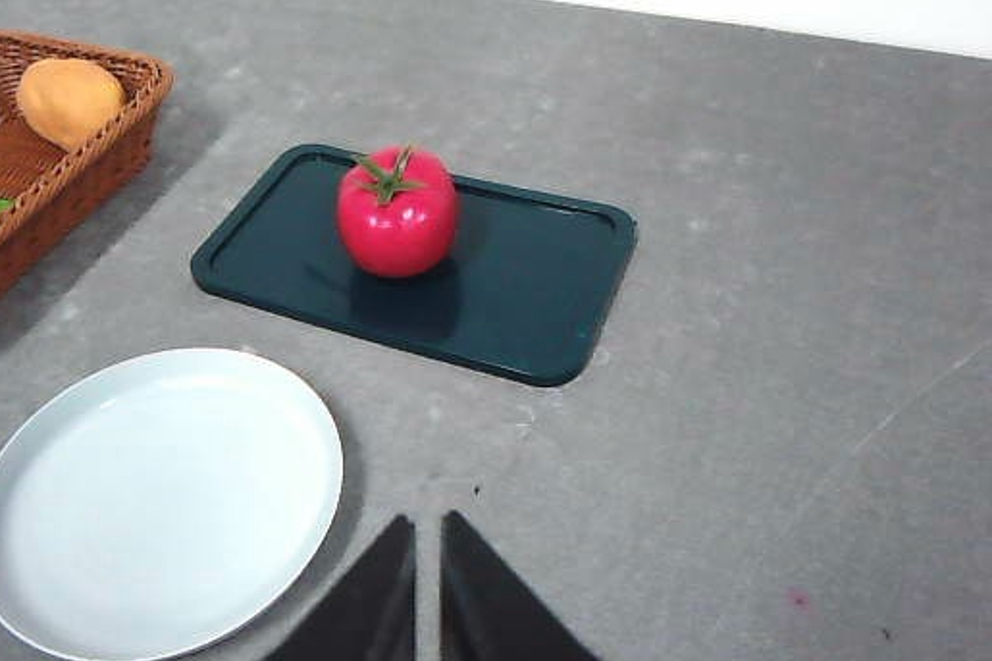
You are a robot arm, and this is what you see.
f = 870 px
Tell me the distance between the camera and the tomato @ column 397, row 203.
Depth: 513 millimetres.
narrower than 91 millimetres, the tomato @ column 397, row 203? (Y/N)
Y
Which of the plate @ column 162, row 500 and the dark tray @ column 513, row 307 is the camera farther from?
The dark tray is farther.
